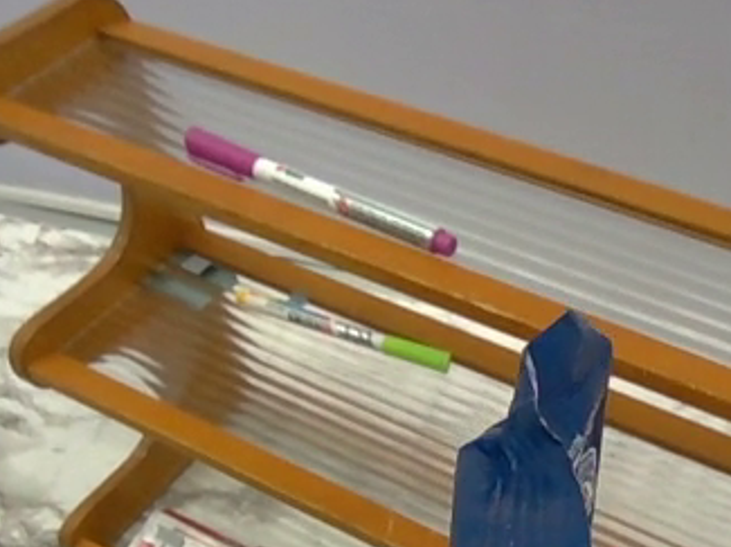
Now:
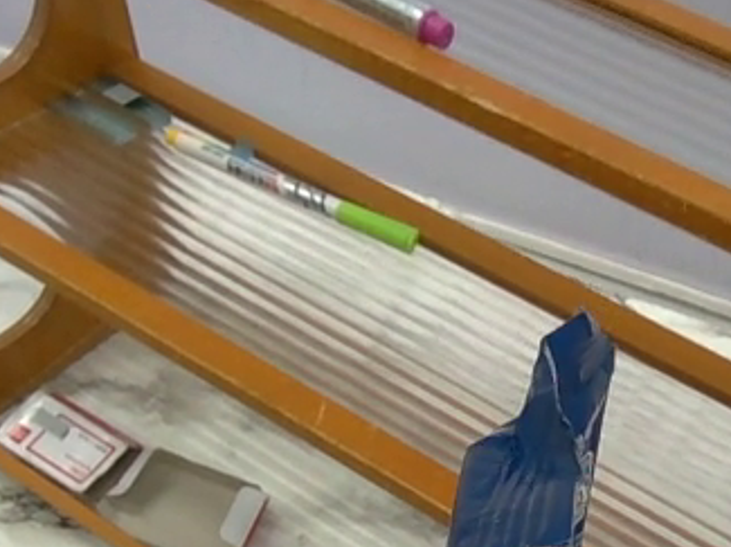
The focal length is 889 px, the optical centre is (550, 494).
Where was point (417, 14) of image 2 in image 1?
[428, 234]
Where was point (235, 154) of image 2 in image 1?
[293, 305]
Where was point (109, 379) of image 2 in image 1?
[207, 489]
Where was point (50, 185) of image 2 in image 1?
[145, 350]
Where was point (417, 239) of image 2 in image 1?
[450, 360]
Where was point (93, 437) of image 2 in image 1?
[204, 545]
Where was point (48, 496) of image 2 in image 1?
out of view
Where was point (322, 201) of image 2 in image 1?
[369, 337]
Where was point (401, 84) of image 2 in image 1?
[422, 294]
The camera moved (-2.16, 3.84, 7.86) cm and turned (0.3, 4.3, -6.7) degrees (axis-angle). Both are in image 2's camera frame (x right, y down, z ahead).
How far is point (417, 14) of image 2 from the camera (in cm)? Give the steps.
Same point in image 1: (428, 234)
Lens distortion: small
With the camera's turn undone = (428, 234) rotated by (-0.3, -4.3, 6.7) degrees = (391, 219)
Shift in y = 219 - 14 = 205 px
Pixels from centre = 219 - 494 = -275 px
Depth = (focal length * move down - pixels from centre * move ahead) / shift = (889 * 3.84 - (-275) * 7.86) / 205 = (3413.76 - (-2161.5)) / 205 = 5575.26 / 205 = 27.2 cm
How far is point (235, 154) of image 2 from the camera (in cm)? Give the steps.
Same point in image 1: (293, 305)
Lens distortion: small
With the camera's turn undone = (293, 305) rotated by (-0.3, -4.3, 6.7) degrees = (244, 272)
Shift in y = 272 - 154 = 118 px
Pixels from centre = 272 - 494 = -222 px
Depth = (focal length * move down - pixels from centre * move ahead) / shift = (889 * 3.84 - (-222) * 7.86) / 118 = (3413.76 - (-1744.92)) / 118 = 5158.68 / 118 = 43.7 cm
